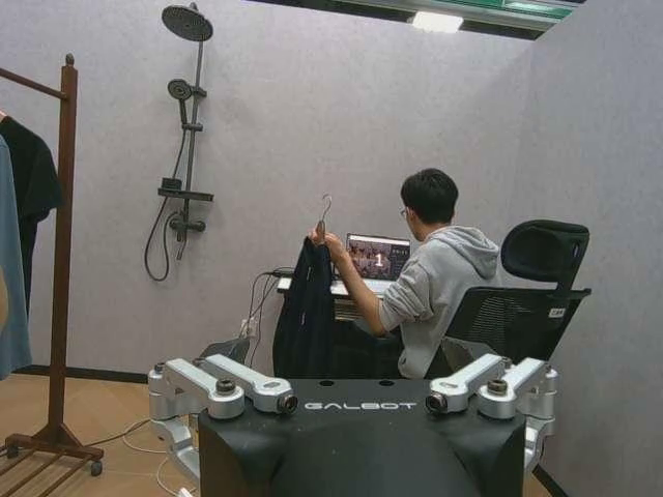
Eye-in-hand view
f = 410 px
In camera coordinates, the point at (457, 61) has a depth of 2.23 m.
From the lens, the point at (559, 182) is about 1.88 m away.
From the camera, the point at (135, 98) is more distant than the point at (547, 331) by 1.00 m.
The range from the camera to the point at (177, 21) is 1.80 m.
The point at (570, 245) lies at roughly 0.98 m from the camera.
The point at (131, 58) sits 2.16 m from the camera.
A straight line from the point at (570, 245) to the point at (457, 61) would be 1.63 m long.
